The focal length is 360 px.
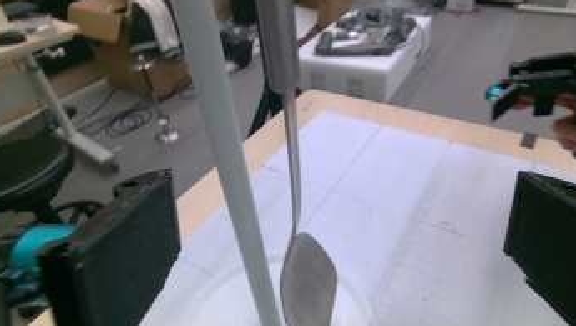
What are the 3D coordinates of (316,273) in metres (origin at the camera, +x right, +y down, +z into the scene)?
(0.025, 0.098, 0.320)

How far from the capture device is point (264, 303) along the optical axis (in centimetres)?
31.4

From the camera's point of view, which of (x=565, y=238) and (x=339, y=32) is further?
(x=339, y=32)

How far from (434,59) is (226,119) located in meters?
2.418

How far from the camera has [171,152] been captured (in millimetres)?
1784

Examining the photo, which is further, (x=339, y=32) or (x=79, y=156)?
(x=339, y=32)

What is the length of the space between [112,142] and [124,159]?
7.56 inches

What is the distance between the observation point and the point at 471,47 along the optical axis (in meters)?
2.388

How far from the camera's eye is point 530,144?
0.595 meters

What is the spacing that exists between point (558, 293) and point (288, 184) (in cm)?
49.2

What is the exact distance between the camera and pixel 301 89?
2120 mm

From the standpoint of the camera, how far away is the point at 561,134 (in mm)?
354

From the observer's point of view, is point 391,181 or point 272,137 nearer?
point 391,181

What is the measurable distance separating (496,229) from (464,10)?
121.72 inches

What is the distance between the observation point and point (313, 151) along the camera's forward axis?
623 millimetres

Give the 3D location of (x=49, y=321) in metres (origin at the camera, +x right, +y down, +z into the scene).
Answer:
(-0.278, 0.185, 0.432)

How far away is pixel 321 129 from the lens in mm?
672
